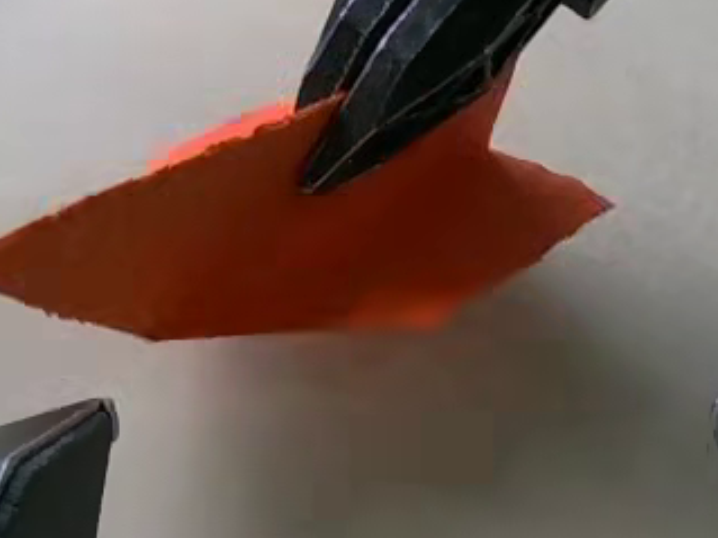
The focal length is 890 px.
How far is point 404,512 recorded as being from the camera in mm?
172

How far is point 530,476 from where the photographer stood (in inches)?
7.22

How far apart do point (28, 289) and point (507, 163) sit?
0.403 ft

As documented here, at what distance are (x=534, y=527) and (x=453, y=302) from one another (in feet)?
0.180

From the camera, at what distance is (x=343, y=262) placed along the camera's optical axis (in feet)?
0.633

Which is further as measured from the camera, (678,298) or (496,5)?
(678,298)

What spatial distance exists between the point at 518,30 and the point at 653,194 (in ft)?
0.370

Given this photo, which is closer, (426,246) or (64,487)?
(64,487)

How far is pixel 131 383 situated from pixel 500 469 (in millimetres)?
79

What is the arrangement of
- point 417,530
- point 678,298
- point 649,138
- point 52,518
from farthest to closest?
point 649,138 > point 678,298 > point 417,530 > point 52,518

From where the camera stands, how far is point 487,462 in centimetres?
18.3

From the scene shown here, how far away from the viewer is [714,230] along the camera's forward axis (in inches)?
10.09

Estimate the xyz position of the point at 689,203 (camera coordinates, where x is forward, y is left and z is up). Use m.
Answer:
(0.263, -0.096, 0.019)

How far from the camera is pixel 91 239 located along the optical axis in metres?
0.138

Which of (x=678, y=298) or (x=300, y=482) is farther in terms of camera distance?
(x=678, y=298)

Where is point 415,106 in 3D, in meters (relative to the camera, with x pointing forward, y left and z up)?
(0.163, -0.010, 0.028)

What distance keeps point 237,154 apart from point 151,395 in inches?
2.18

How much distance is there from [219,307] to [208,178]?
0.030 metres

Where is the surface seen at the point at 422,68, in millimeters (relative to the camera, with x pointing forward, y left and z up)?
(159, -11, 34)

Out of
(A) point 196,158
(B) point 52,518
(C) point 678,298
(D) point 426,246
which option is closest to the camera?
(B) point 52,518

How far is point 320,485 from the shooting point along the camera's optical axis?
0.172 m

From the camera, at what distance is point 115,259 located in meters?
0.145

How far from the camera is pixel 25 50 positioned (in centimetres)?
24.8
